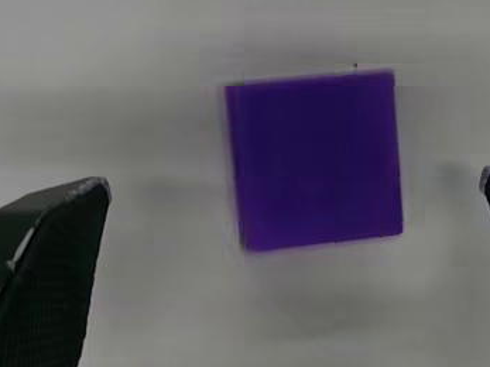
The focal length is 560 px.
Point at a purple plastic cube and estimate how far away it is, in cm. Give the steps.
Pixel: (314, 158)
Endpoints: (308, 76), (324, 243)
Size in pixels = √((324 - 308)² + (243 - 76)²) = 168 px
Actual size ≈ 3.3 cm
Depth = focal length × actual size / size in pixels = 560 × 3.3 / 168 = 11.0 cm
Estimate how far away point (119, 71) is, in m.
0.113
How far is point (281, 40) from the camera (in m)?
0.114
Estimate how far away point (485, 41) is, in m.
0.118
